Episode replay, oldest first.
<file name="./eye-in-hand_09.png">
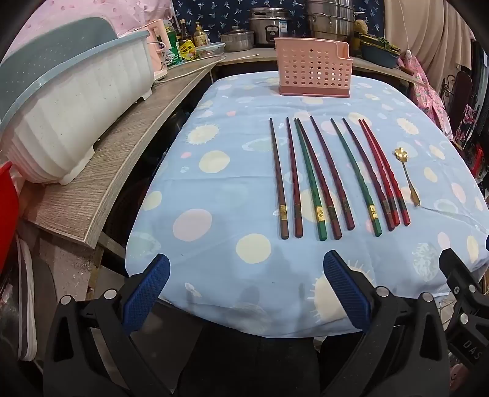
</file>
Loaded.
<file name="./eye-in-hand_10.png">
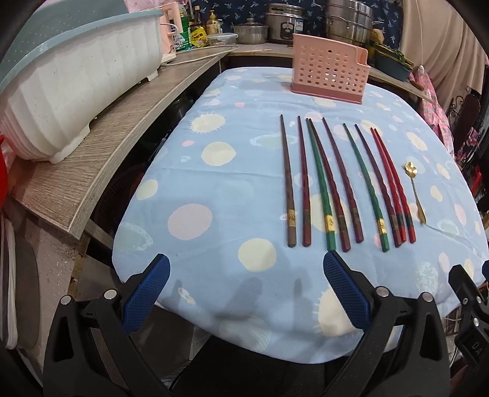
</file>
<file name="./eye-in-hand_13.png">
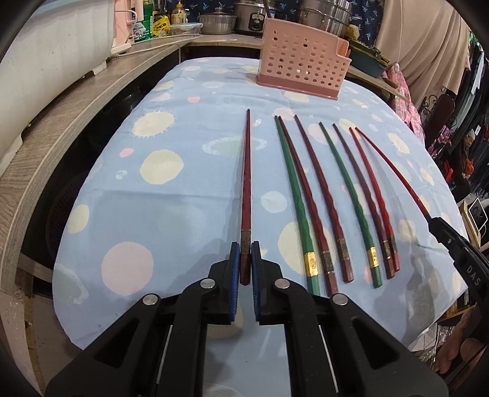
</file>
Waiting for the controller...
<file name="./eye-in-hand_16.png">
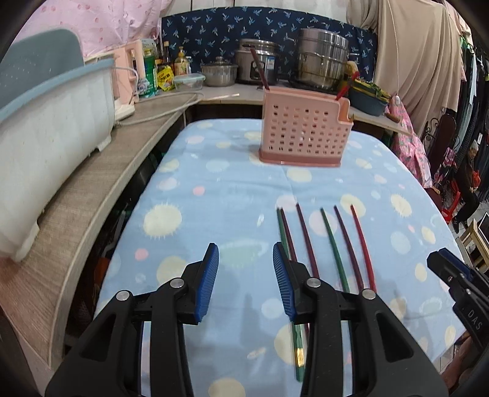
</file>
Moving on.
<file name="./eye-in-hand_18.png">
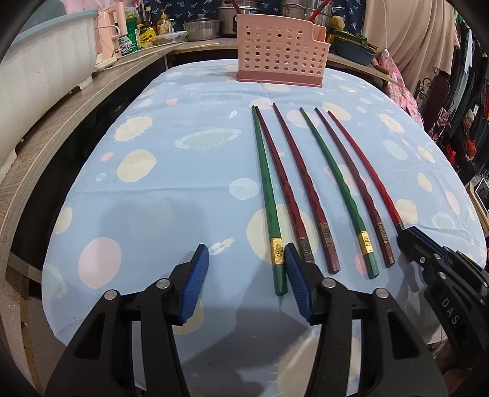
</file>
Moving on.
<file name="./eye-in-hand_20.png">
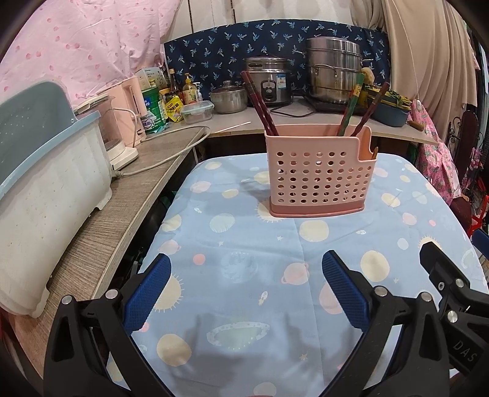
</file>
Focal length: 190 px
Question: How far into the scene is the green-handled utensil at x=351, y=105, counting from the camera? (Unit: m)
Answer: approx. 0.217 m

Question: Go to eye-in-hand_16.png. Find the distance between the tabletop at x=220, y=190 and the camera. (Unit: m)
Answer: approx. 0.313 m

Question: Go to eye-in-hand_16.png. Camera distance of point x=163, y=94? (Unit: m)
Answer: approx. 0.579 m

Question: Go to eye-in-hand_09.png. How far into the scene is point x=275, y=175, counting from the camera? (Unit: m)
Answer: approx. 0.246 m

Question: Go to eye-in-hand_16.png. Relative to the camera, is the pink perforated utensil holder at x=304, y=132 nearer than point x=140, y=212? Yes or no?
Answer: no

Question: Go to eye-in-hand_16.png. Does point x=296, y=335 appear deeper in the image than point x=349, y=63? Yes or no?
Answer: no

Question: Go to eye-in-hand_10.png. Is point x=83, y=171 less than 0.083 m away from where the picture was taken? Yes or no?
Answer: no

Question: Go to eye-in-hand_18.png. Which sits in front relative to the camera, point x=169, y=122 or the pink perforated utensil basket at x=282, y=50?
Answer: point x=169, y=122

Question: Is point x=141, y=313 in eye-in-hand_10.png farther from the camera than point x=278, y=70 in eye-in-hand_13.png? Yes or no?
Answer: no

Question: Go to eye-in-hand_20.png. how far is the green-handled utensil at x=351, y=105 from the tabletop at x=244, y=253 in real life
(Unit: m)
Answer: approx. 0.274 m

